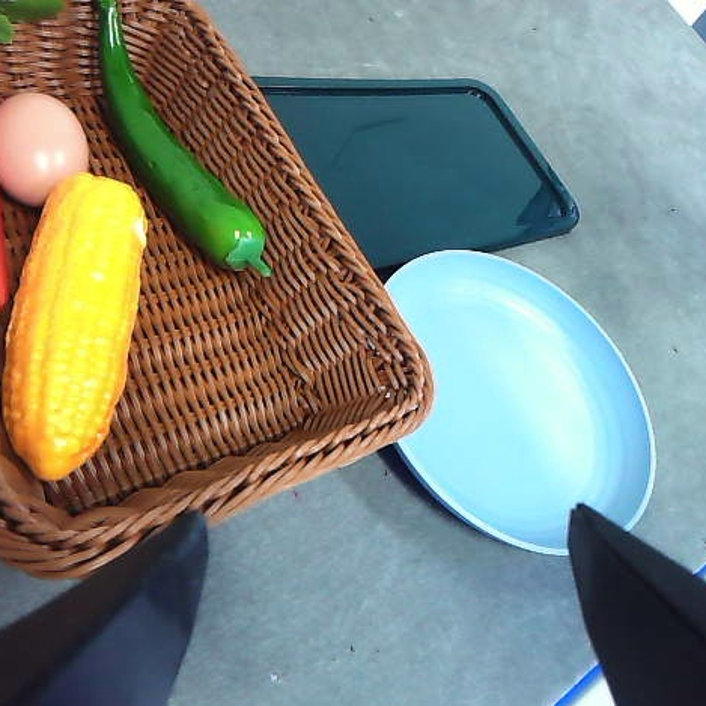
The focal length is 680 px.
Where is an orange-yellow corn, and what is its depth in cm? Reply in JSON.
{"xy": [71, 324], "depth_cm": 26.6}
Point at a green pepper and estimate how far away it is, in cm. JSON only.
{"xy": [176, 173], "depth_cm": 35.1}
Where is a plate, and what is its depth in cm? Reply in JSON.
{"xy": [524, 401], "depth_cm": 43.0}
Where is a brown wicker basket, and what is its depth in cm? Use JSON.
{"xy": [258, 354], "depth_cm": 35.1}
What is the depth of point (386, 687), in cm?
30.5
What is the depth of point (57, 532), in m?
0.219
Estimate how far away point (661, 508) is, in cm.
44.1
